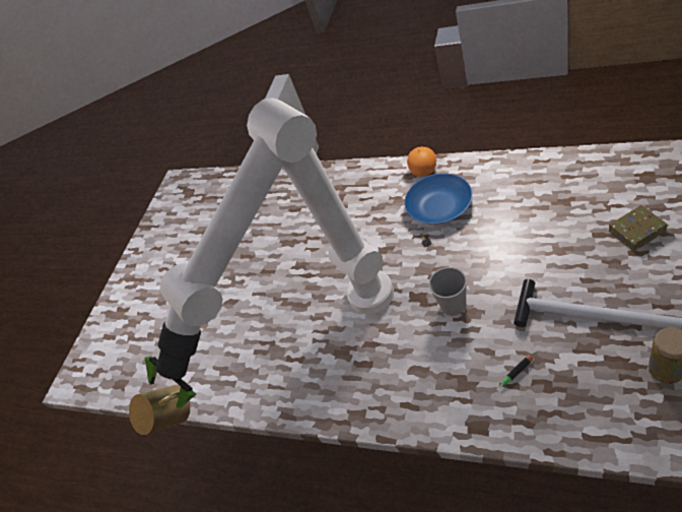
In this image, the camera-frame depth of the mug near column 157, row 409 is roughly 1.15 metres.
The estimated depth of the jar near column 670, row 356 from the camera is 1.06 metres.
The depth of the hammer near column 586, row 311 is 1.25 metres.
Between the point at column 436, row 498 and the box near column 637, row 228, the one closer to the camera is the box near column 637, row 228.
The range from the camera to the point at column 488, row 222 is 1.50 metres.
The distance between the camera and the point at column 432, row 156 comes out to 1.62 metres.
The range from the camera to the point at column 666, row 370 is 1.10 metres.
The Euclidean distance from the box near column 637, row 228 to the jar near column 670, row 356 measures 0.37 metres.
